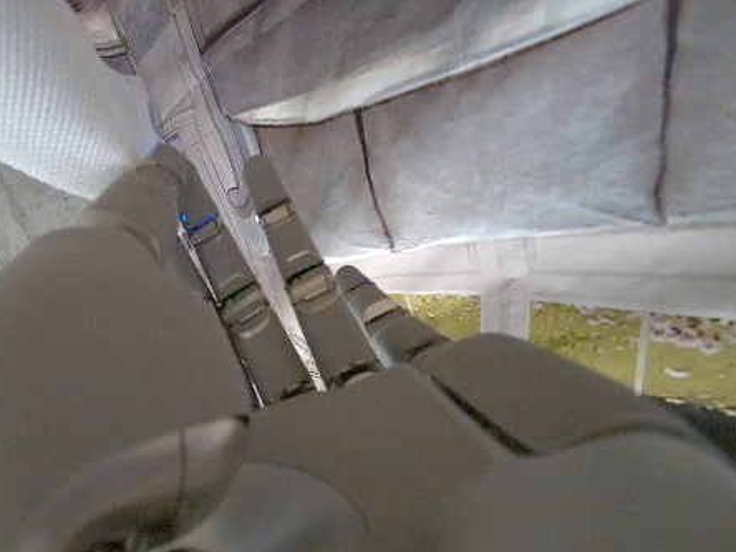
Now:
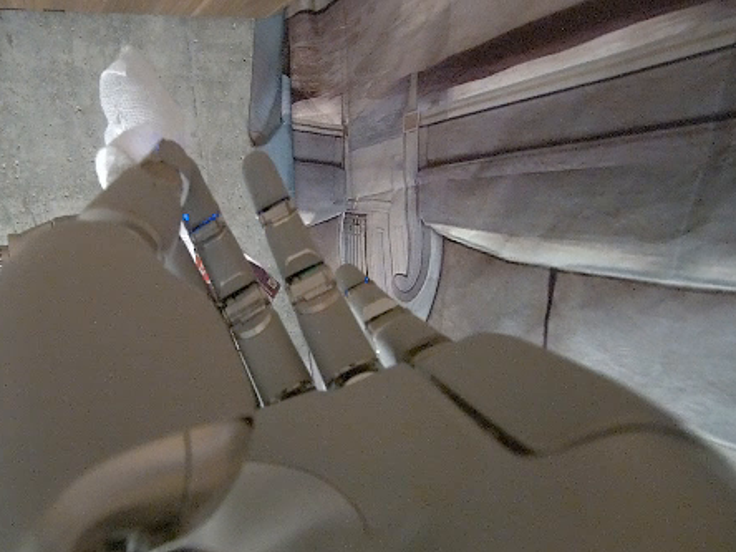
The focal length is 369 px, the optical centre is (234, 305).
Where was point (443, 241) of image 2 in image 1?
[254, 130]
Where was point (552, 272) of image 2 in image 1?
[357, 114]
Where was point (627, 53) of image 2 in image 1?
out of view
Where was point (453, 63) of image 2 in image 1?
out of view
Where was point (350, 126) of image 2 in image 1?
[127, 34]
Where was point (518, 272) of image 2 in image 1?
[327, 131]
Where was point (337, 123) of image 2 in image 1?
[114, 38]
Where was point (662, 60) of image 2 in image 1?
out of view
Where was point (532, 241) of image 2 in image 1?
[329, 87]
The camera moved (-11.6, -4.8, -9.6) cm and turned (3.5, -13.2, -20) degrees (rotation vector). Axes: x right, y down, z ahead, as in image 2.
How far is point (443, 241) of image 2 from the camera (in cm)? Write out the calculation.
Same point in image 1: (254, 130)
Lens distortion: small, but non-square pixels can throw off triangulation
Depth by eye ≈ 54.3 cm
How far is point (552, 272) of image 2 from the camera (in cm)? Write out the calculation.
Same point in image 1: (357, 114)
Lens distortion: small, but non-square pixels can throw off triangulation
Depth by eye ≈ 40.6 cm
